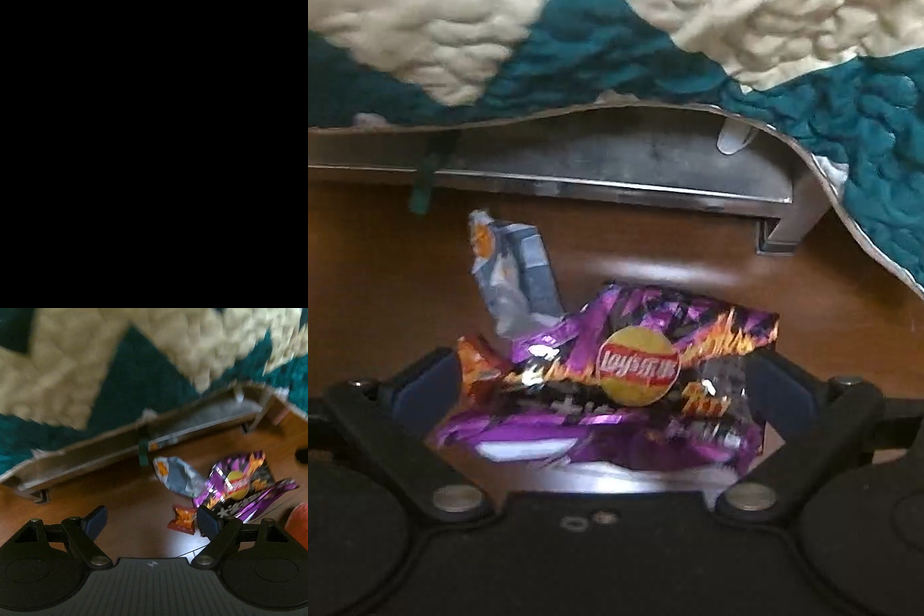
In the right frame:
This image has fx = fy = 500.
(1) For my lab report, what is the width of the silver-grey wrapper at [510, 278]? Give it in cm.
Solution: roughly 6.5 cm
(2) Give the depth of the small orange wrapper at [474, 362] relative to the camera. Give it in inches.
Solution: roughly 15.5 in
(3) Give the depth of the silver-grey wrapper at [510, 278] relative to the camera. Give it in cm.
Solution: roughly 40.8 cm
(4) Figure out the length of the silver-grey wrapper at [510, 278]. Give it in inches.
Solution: roughly 4.0 in
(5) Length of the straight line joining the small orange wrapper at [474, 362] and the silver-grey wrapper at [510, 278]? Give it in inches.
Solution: roughly 3.0 in
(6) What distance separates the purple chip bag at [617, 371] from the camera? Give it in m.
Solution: roughly 0.388 m
